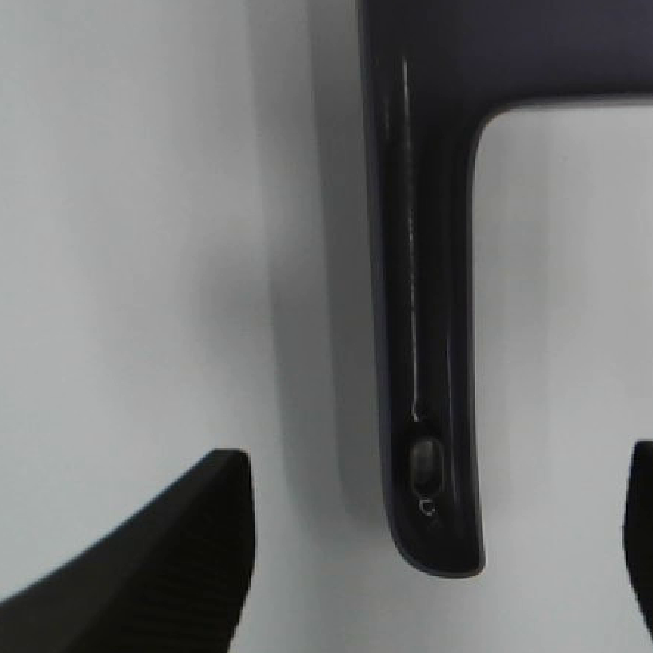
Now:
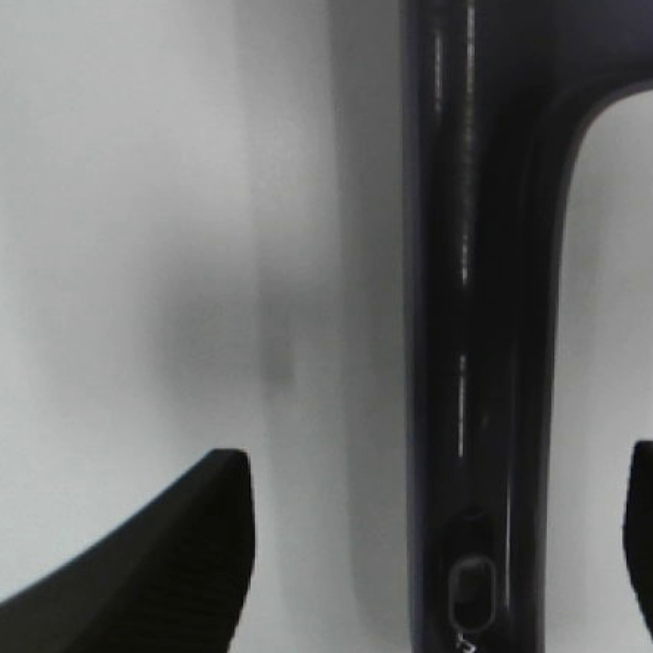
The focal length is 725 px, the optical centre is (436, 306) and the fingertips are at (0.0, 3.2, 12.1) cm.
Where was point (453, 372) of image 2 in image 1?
[406, 306]
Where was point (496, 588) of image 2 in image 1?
[444, 464]
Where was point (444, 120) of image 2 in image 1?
[391, 134]
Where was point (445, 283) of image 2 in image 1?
[394, 241]
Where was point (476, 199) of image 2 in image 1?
[416, 187]
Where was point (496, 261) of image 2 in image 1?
[427, 225]
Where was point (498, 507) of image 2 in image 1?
[443, 408]
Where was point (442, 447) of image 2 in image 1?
[400, 366]
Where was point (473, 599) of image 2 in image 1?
[427, 474]
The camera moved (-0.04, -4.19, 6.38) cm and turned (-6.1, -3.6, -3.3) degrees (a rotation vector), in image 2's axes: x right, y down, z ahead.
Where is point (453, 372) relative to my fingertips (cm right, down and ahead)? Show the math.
Match in image 1: (406, 306)
Lens distortion: small
Corrected for the turn = (406, 306) rotated by (6.1, 3.6, 3.3) degrees = (454, 228)
Shift in y = 228 - 372 = -144 px
Pixels from centre = 228 - 306 = -78 px
Depth = (focal length * move down - pixels from centre * move ahead) / shift = (725 * (-4.19) - (-78) * 6.38) / (-144) = (-3037.75 - (-497.64)) / (-144) = -2540.11 / (-144) = 17.6 cm
Right of the camera = (x - centre x) * depth / focal length = (453 - 436) * 17.6 / 725 = 0.4 cm
Down from the camera = (y - centre y) * depth / focal length = (372 - 306) * 17.6 / 725 = 1.6 cm
Offset = (right, down, depth) - fingertips = (0.4, 1.6, 17.6) - (0.0, 3.2, 12.1) = (0.4, -1.6, 5.5) cm
If I closed now, would that point be between the fingertips? no
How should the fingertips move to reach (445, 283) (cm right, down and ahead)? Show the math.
Match in image 1: (394, 241)
Lens distortion: small
Corrected for the turn = (394, 241) rotated by (6.1, 3.6, 3.3) degrees = (445, 161)
Shift in y = 161 - 283 = -122 px
Pixels from centre = 161 - 306 = -145 px
Depth = (focal length * move down - pixels from centre * move ahead) / shift = (725 * (-4.19) - (-145) * 6.38) / (-122) = (-3037.75 - (-925.1)) / (-122) = -2112.65 / (-122) = 17.3 cm
Right of the camera = (x - centre x) * depth / focal length = (445 - 436) * 17.3 / 725 = 0.2 cm
Down from the camera = (y - centre y) * depth / focal length = (283 - 306) * 17.3 / 725 = -0.5 cm
Offset = (right, down, depth) - fingertips = (0.2, -0.5, 17.3) - (0.0, 3.2, 12.1) = (0.2, -3.7, 5.2) cm
If I closed now, would that point be between the fingertips? no
